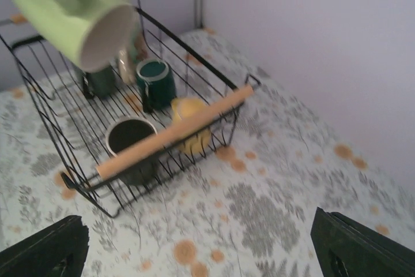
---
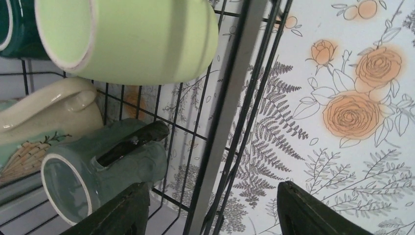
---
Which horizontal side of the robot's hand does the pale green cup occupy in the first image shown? left
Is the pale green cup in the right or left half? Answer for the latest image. left
